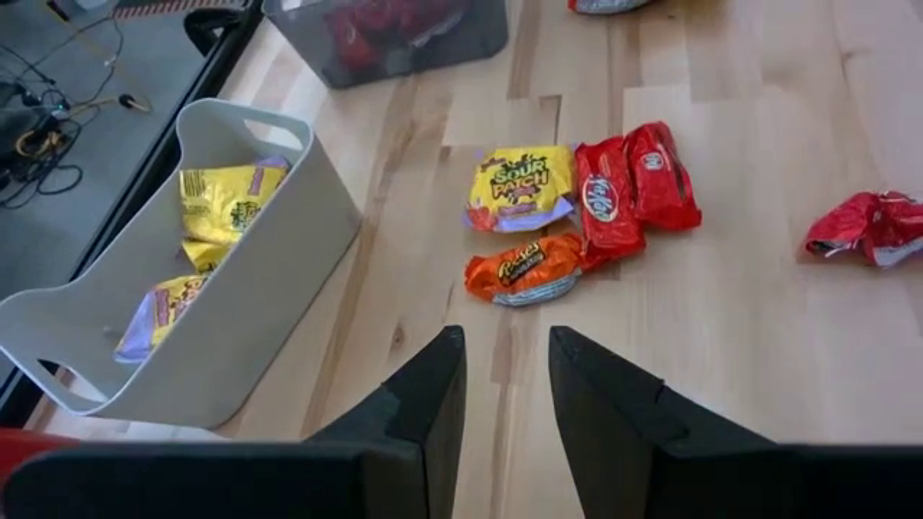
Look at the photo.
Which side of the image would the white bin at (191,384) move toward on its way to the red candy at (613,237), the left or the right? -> right
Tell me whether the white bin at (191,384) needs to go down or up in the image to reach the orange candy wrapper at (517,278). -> up
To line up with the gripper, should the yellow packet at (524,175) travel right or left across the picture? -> left
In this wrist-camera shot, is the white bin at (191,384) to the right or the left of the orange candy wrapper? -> left
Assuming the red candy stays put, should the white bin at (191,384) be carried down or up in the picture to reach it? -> up
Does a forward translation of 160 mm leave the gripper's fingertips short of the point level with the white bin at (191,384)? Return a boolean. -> False
